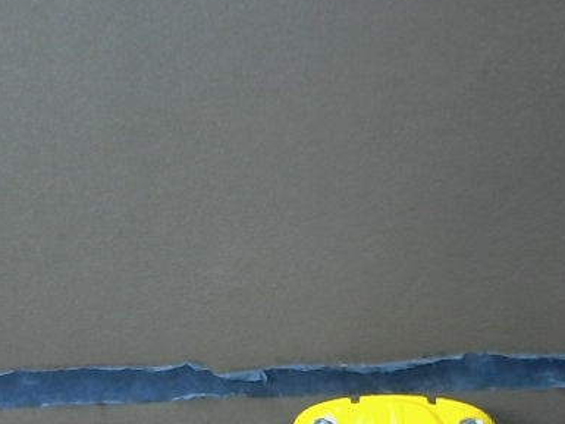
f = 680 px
lens-to-point at (90, 65) distance (cm): 17.8
the point at (323, 332) → the point at (241, 195) length (cm): 4.0
the point at (333, 285) distance from lens (cm): 17.0
the point at (414, 104) distance from lens (cm): 17.1
viewer distance to the point at (322, 24) (cm): 17.4
lens-to-point at (241, 195) distance (cm): 17.3
